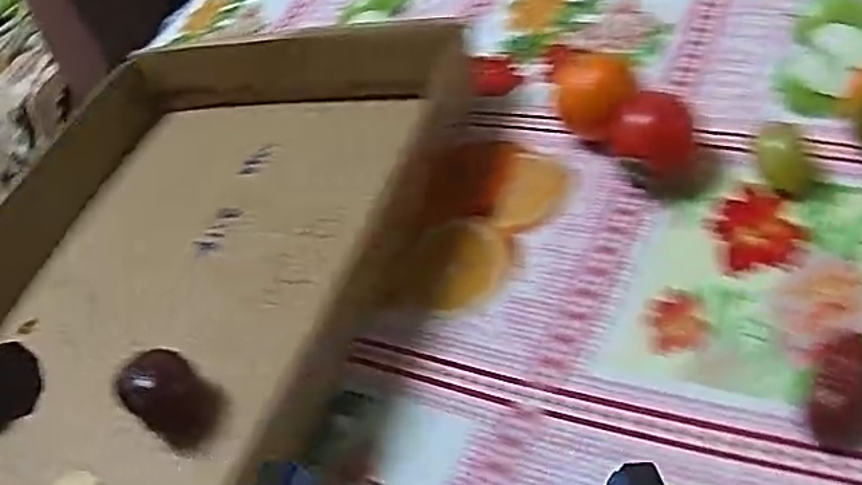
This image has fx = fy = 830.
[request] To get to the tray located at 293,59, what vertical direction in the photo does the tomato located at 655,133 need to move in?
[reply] up
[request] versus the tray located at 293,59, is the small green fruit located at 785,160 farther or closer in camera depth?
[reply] closer
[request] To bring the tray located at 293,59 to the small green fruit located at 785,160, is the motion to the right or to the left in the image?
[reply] right
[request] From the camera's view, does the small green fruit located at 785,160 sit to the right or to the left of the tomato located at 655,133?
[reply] right
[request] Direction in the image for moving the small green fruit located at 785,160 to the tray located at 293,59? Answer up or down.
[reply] up
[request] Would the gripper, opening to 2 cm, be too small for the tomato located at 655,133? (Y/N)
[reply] Y
